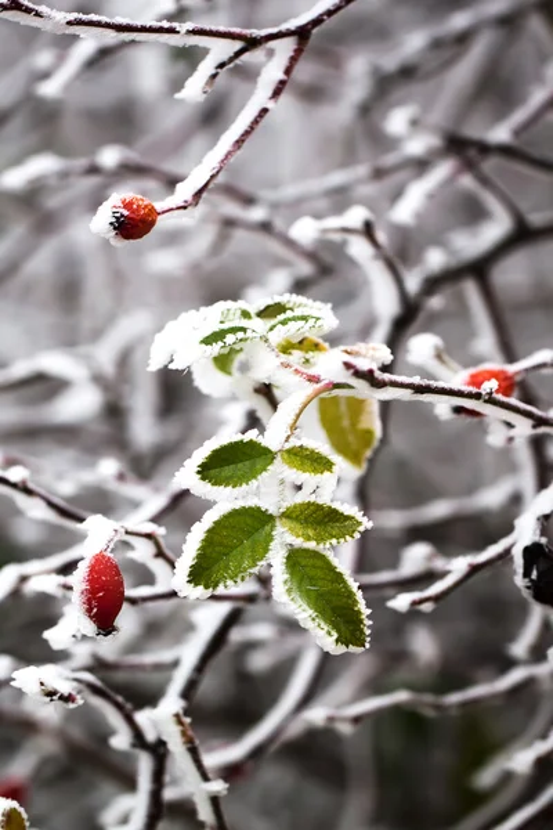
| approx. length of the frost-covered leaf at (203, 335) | 25 millimeters |
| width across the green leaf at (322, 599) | 14 millimeters |
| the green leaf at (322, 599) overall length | 26 millimeters |
